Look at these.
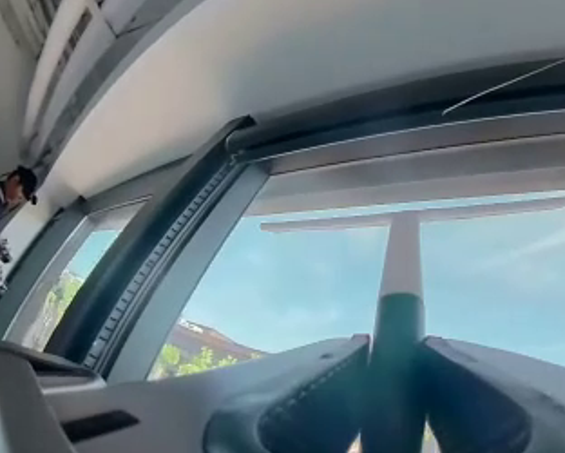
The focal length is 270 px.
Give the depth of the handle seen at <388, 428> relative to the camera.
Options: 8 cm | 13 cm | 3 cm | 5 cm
8 cm
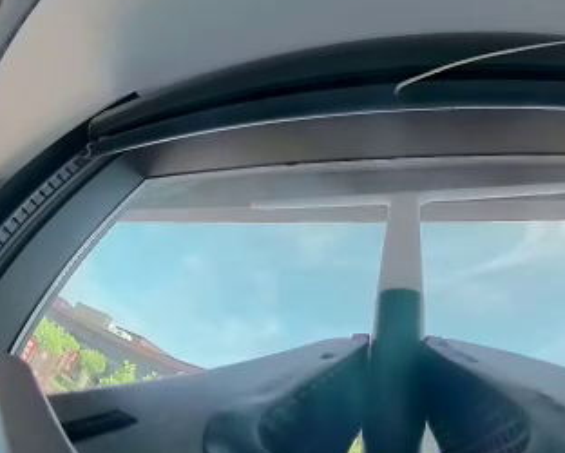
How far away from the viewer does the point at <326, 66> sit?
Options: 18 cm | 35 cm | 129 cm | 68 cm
18 cm
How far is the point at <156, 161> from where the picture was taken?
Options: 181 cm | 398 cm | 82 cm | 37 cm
37 cm
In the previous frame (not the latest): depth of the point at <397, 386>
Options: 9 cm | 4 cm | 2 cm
9 cm
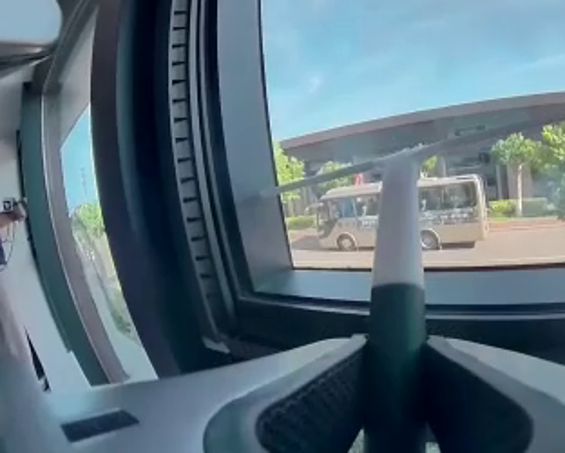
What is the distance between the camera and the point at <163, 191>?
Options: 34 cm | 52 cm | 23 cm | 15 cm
23 cm
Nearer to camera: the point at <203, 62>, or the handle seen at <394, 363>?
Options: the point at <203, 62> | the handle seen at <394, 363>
the handle seen at <394, 363>
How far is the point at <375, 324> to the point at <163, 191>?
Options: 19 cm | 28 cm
19 cm
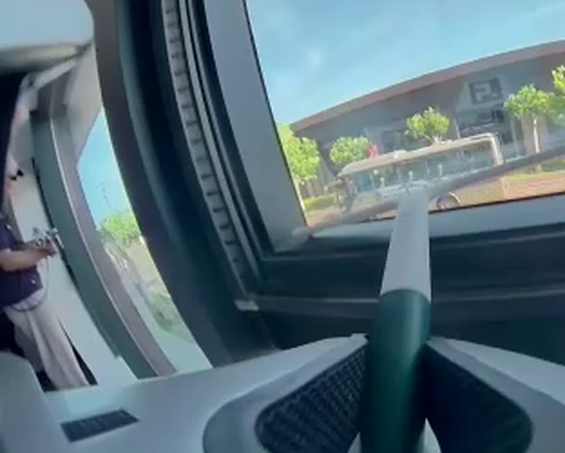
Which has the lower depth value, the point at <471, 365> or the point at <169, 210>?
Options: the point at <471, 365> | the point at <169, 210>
the point at <471, 365>
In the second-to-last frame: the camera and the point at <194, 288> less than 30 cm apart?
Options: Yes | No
Yes
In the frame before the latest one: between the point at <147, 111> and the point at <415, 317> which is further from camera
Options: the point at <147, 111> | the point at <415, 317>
the point at <147, 111>
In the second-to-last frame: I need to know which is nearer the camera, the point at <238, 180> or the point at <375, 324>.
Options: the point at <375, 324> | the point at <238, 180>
the point at <375, 324>
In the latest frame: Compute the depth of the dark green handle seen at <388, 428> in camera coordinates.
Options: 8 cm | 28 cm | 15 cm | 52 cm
8 cm
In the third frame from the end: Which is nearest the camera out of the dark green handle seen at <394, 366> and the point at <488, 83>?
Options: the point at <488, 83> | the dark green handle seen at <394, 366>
the dark green handle seen at <394, 366>
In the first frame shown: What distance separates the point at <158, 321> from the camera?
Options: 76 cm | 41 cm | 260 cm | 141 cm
41 cm
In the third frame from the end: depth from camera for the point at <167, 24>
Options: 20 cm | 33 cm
33 cm
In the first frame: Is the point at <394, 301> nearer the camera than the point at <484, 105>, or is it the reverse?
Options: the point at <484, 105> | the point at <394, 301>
the point at <394, 301>
